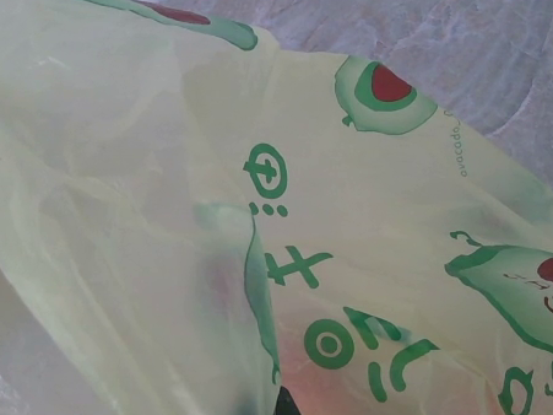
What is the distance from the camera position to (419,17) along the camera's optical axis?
343mm

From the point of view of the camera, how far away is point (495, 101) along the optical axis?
0.293m

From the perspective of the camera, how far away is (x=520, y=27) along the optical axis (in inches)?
11.92

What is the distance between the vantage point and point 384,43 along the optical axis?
1.150 ft

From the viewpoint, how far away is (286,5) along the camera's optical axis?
0.417 meters

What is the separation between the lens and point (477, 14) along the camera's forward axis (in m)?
0.321

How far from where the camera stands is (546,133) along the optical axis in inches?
10.71

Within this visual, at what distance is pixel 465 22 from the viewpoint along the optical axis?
32.3 cm

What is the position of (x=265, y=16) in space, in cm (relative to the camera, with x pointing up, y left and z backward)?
(16.5, 1.0, -42.5)

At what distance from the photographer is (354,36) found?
36.7 centimetres
